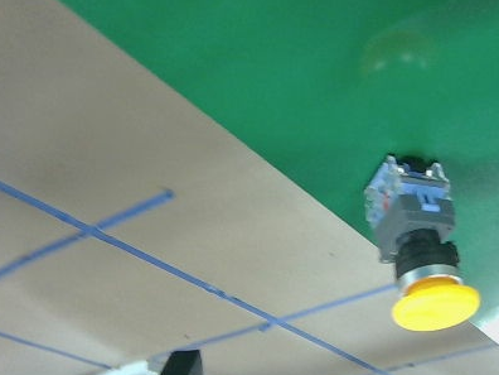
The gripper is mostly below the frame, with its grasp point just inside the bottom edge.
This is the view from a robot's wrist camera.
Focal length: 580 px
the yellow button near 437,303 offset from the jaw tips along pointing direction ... 0.100 metres.
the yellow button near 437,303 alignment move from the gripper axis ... Right: 0.035 metres, down: 0.022 metres.
